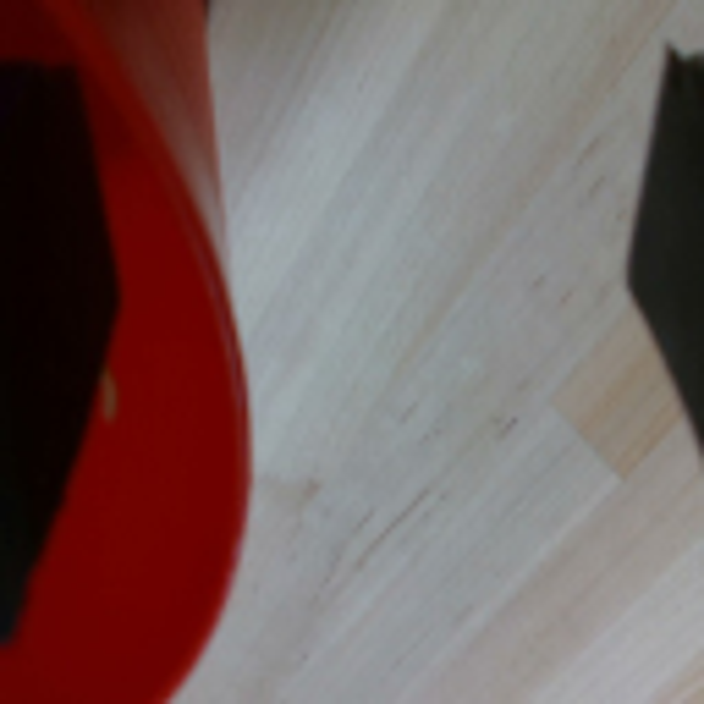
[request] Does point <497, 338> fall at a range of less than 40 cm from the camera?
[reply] yes
